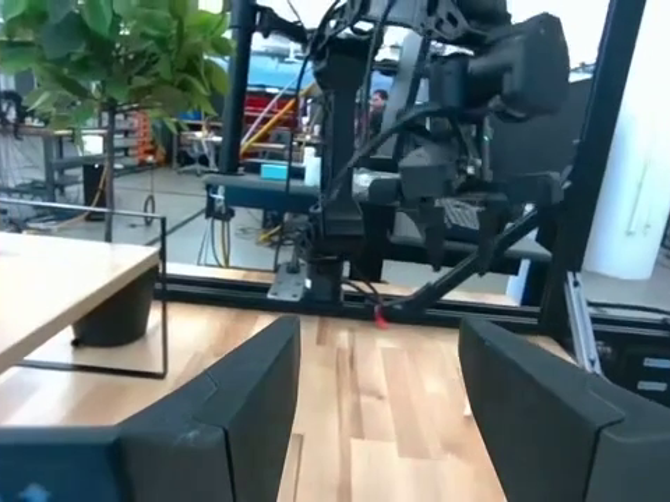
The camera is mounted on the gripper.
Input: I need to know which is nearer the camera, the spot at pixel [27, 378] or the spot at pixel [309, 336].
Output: the spot at pixel [27, 378]
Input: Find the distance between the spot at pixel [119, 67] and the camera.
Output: 43.2 cm
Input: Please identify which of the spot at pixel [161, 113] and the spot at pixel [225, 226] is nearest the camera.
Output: the spot at pixel [161, 113]
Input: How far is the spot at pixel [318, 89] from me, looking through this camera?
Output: 66.8 cm
